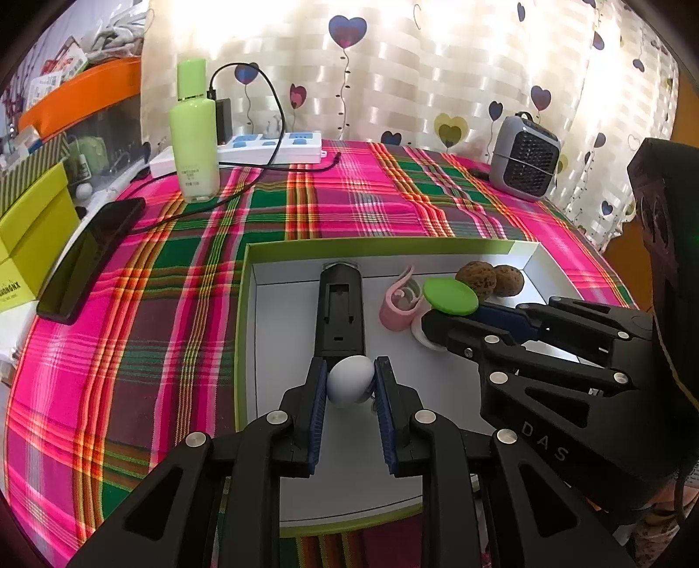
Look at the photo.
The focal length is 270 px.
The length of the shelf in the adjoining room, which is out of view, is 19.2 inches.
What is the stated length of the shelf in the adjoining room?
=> The stated length of the shelf is 19.2 inches.
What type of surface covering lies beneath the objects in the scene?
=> A plaid tablecloth
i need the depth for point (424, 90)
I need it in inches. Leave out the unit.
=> 15
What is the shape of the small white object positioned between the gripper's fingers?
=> The small white object is round, like a ball.
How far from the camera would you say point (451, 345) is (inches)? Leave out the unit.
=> 5
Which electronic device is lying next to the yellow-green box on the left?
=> A black smartphone
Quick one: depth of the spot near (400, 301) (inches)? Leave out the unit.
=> 6
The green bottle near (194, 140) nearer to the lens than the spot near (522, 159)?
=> yep
